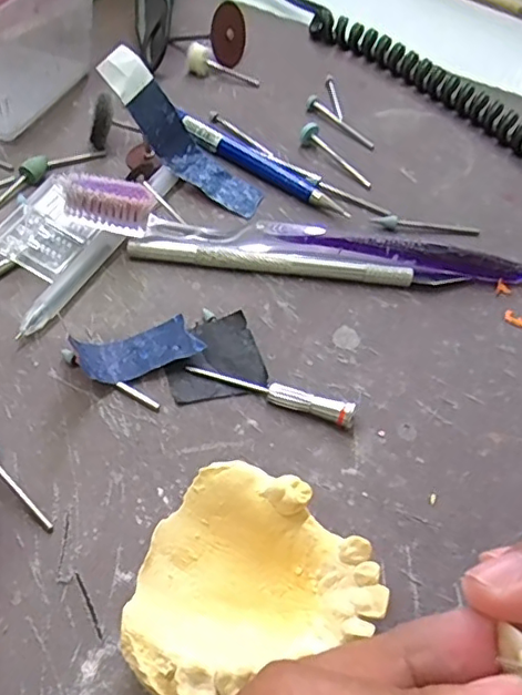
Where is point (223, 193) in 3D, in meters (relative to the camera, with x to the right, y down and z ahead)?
(-0.018, -0.069, 0.285)

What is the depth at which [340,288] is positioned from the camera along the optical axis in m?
0.258

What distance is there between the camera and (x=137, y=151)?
0.976ft

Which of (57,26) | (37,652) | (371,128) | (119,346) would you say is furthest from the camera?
(371,128)

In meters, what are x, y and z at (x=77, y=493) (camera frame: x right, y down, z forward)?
(-0.058, 0.046, 0.185)

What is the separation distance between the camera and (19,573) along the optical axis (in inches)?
6.58

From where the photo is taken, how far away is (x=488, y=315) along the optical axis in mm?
258

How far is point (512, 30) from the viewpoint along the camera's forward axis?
0.442m

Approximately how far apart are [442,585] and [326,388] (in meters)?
0.075

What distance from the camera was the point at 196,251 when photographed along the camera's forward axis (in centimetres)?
25.2

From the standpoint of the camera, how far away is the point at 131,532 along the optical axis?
180 mm

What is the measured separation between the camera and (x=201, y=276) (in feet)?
0.831

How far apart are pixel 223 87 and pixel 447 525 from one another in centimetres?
26.2

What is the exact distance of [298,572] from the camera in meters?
0.170

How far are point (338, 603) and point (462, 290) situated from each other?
150mm

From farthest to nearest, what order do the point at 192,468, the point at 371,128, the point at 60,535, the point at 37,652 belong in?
1. the point at 371,128
2. the point at 192,468
3. the point at 60,535
4. the point at 37,652

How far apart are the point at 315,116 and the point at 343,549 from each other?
24.7 cm

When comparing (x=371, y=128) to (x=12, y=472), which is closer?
(x=12, y=472)

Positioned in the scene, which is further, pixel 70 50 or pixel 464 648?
pixel 70 50

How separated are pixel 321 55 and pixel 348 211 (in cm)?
14.5

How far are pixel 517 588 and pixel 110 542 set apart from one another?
0.355 ft

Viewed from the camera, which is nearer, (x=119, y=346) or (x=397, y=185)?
(x=119, y=346)

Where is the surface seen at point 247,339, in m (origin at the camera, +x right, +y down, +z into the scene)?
(-0.006, -0.002, 0.229)
